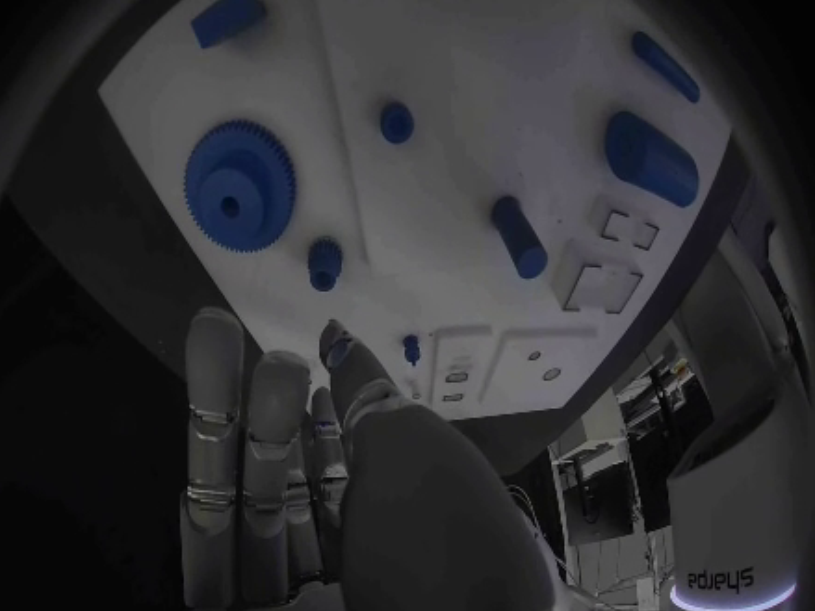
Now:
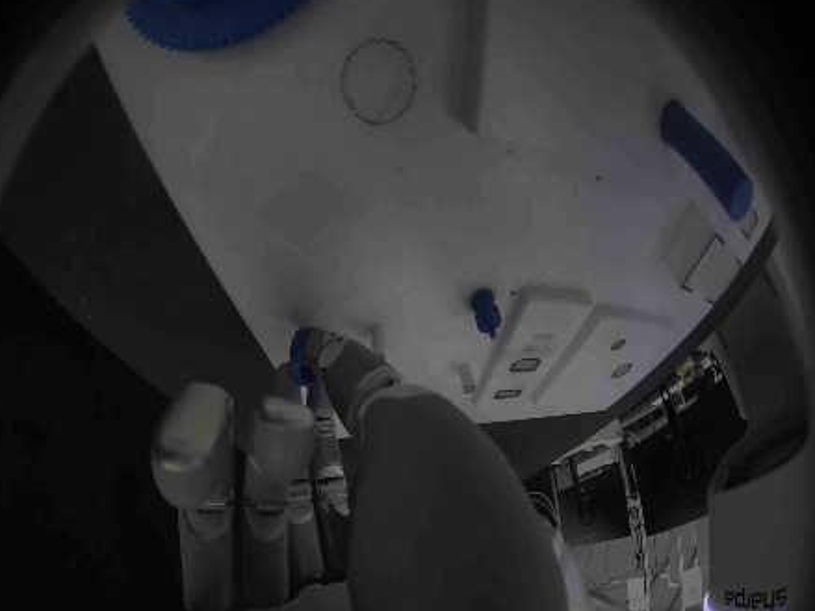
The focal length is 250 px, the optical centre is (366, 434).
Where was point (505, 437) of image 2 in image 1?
[473, 433]
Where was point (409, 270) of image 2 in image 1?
[360, 331]
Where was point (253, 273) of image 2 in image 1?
[274, 337]
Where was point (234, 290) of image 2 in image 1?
[264, 345]
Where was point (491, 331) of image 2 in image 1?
[413, 362]
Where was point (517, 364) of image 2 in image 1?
[449, 377]
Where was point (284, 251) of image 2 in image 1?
[291, 327]
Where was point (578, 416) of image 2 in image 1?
[530, 414]
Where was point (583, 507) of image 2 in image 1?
[587, 506]
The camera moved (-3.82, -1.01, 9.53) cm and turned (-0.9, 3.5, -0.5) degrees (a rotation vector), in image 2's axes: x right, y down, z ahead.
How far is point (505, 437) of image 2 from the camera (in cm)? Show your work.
In image 1: (473, 433)
Lens distortion: too large to triangulate
Depth ≈ 31.8 cm
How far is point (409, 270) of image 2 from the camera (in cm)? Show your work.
In image 1: (360, 331)
Lens distortion: too large to triangulate
Depth ≈ 11.0 cm
